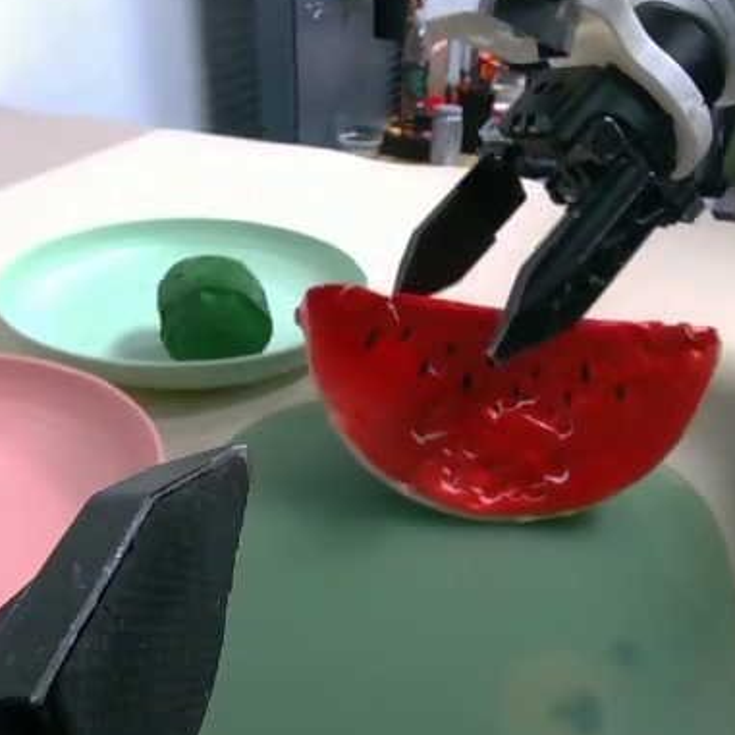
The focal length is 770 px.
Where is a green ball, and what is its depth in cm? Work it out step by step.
Location: (213, 305)
Edge pixels: (159, 308), (267, 308)
Apparent size = 267 - 159 = 108 px
Actual size: about 4.9 cm
Distance from the camera = focal length * actual size / apparent size = 770 * 4.9 / 108 = 34.9 cm
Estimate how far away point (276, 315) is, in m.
0.43
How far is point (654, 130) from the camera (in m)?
0.25
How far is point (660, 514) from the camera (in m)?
0.31
